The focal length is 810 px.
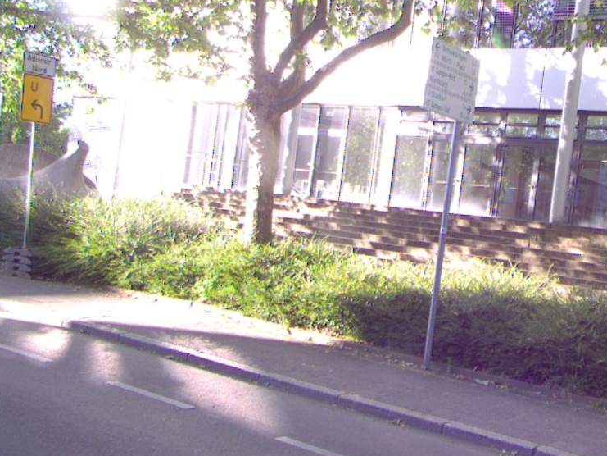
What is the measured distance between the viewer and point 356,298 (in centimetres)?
1022

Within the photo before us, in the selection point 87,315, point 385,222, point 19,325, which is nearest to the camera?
point 19,325

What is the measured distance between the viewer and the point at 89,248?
13.4 m

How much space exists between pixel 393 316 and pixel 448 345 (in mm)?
819

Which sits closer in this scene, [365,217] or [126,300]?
[126,300]

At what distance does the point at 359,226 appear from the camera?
19878 millimetres

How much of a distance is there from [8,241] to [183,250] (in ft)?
12.0

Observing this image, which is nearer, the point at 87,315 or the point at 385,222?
the point at 87,315

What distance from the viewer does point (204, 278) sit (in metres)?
12.0

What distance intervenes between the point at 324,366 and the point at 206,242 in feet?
15.6

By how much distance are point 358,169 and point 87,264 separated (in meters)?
24.5

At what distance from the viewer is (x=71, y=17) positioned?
1961 cm

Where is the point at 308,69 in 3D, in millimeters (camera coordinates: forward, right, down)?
(12039, 108, -2233)

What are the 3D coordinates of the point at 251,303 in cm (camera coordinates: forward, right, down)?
(1118, -67, 98)

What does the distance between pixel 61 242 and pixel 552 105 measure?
14.1m

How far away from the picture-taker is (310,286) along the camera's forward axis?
10.9 m

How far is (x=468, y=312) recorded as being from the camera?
30.6 ft

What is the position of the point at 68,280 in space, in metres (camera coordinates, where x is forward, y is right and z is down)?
(13.79, -3.71, 0.82)

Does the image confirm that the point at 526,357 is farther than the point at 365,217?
No

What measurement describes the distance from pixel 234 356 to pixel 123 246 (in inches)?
177

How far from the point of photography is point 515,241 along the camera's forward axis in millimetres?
17092

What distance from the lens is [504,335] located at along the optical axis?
8922 millimetres

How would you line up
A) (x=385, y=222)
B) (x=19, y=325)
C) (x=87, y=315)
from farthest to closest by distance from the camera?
(x=385, y=222) > (x=87, y=315) > (x=19, y=325)
